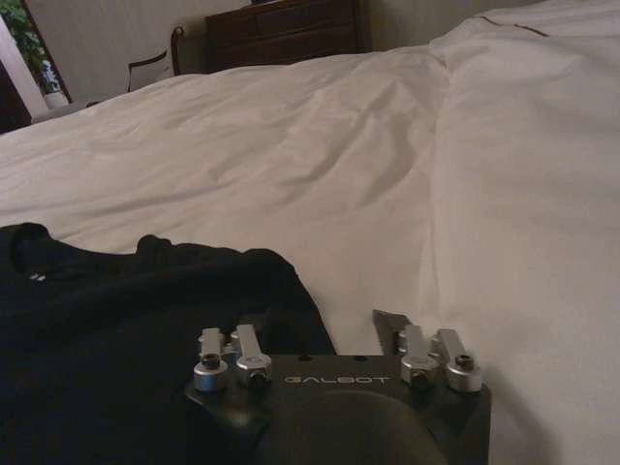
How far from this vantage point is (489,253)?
0.179 m

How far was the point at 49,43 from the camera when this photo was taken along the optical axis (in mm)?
3781

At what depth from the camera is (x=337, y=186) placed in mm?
401

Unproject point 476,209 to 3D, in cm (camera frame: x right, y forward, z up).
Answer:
(9.3, 20.6, 1.4)

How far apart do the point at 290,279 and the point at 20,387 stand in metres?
0.166

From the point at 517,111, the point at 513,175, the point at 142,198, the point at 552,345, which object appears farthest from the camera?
the point at 142,198

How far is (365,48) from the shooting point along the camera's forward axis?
277.1 cm

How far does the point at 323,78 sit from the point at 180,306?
2.774 ft

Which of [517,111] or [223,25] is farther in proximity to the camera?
[223,25]

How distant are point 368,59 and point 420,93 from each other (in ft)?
1.840

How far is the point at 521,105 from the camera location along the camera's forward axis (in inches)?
10.52

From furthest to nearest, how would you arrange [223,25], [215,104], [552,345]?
[223,25], [215,104], [552,345]

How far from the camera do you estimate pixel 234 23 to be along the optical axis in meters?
2.791

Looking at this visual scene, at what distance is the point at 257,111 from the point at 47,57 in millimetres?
4334

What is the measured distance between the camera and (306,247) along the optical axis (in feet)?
0.983

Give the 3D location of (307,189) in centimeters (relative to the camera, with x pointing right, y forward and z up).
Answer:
(0.2, 40.8, 4.9)

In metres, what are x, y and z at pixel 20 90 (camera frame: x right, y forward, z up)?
(-3.325, 4.396, 1.691)

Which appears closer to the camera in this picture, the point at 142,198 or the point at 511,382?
the point at 511,382

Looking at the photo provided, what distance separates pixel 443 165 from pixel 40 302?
1.082 ft

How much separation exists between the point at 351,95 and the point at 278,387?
2.079ft

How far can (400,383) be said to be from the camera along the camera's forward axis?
126mm

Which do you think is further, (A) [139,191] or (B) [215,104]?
(B) [215,104]

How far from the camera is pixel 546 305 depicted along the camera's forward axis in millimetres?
143
